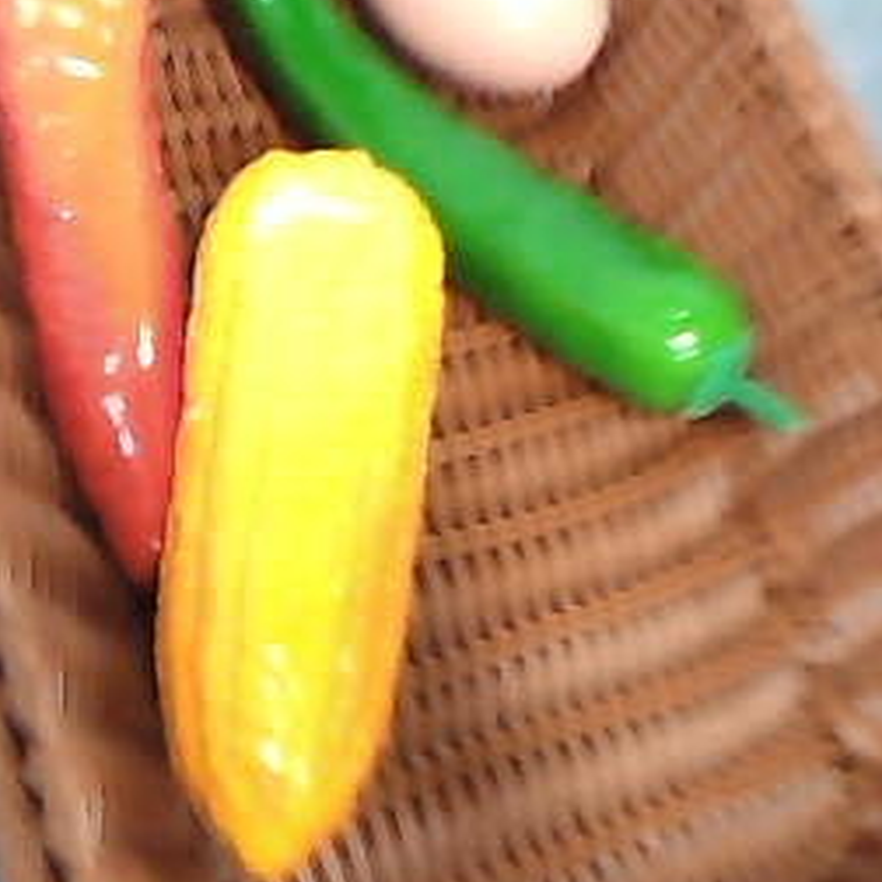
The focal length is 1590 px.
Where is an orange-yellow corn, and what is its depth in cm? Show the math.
Position in the image: (292, 509)
Edges: (254, 879), (337, 152)
Size in pixels = sqrt((337 - 254)^2 + (879 - 152)^2) = 732 px
Actual size: about 13.5 cm
Distance = focal length * actual size / size in pixels = 1590 * 13.5 / 732 = 29.3 cm
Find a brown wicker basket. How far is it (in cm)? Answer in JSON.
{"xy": [677, 736], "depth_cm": 32.3}
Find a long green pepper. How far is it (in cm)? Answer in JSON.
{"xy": [460, 194], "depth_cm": 33.4}
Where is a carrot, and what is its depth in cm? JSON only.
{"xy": [75, 180], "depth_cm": 29.0}
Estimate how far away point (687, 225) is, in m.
0.355
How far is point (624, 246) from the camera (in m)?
0.327
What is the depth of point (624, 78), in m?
0.367
